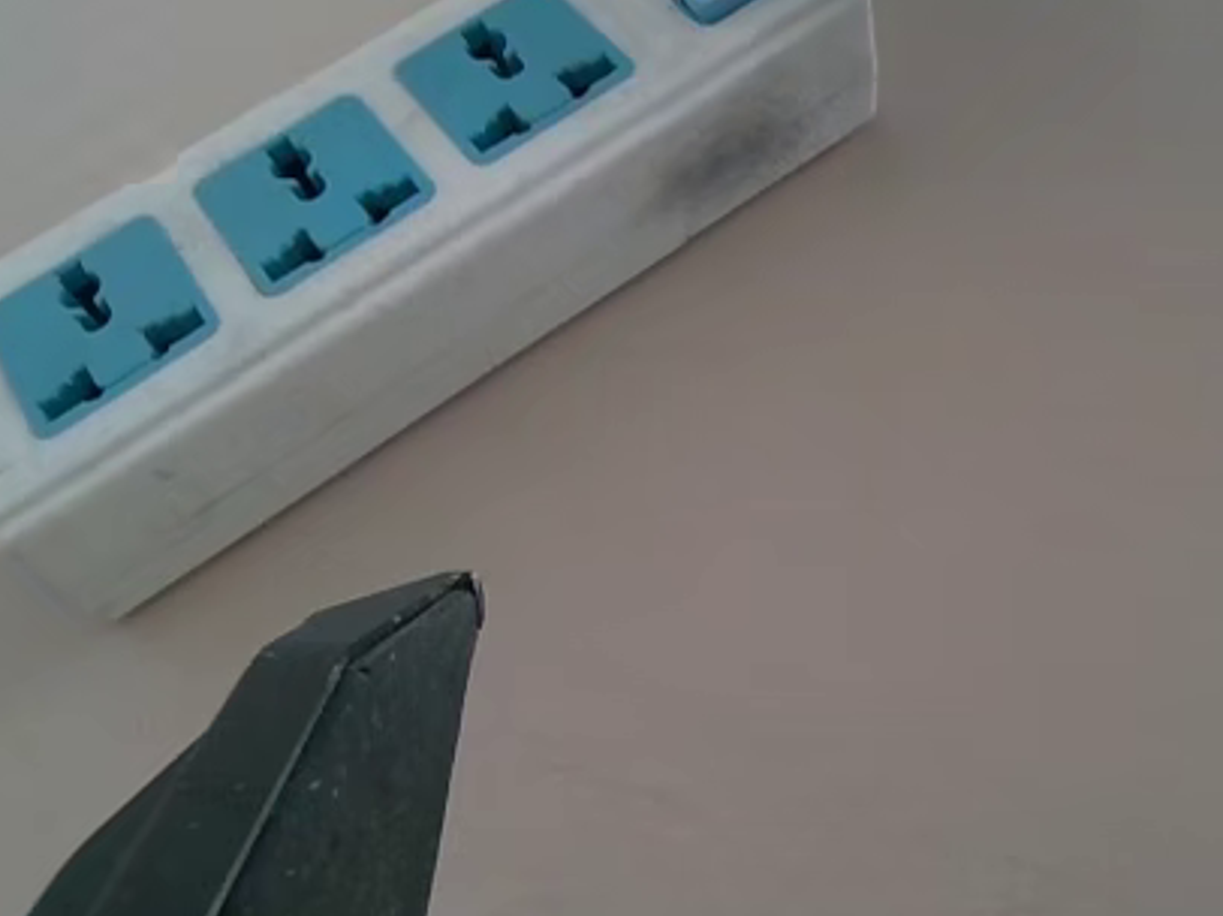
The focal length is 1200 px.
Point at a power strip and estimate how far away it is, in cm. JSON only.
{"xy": [143, 384], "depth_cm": 19.1}
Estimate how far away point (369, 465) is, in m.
0.220
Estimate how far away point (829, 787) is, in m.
0.181
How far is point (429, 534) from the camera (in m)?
0.212
